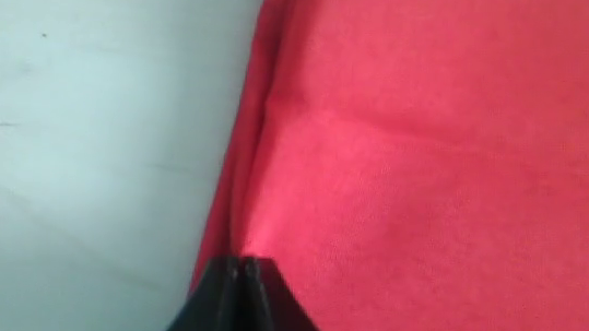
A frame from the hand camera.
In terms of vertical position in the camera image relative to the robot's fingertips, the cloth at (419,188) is further up.
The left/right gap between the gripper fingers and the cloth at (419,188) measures 44mm to the right.
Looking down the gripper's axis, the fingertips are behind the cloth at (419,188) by 25mm.
